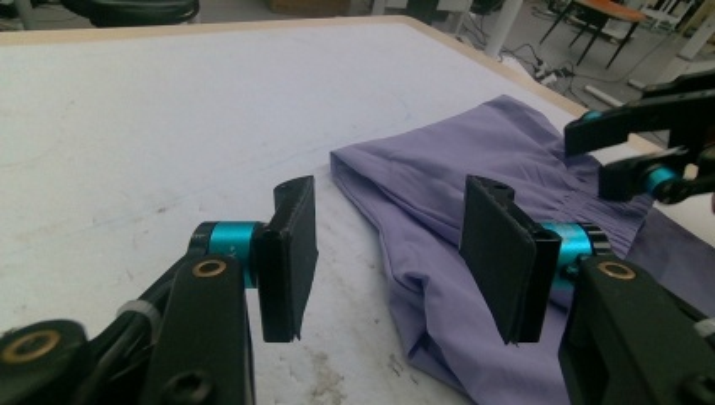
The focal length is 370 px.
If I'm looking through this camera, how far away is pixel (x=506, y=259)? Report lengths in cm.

roughly 8.2 cm

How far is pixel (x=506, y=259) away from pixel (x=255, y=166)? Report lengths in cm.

roughly 18.2 cm

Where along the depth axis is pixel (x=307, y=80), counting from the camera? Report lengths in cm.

roughly 33.3 cm

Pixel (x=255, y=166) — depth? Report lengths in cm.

roughly 23.1 cm

